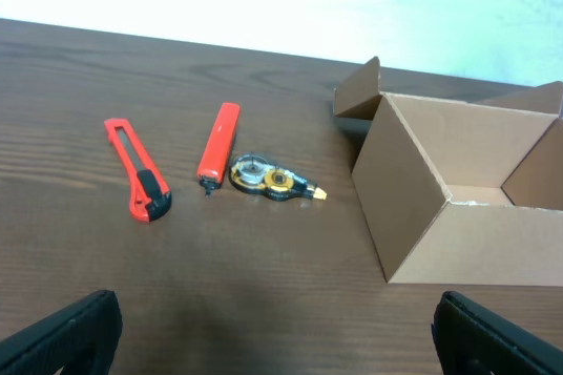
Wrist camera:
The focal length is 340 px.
### I want to add a text label beside the red box cutter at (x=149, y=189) on its side away from the gripper. Should it go to the left or right of the red box cutter?
left

### To slide the red box cutter toward the centre of the photo, which side of it should I push, left or right?
left

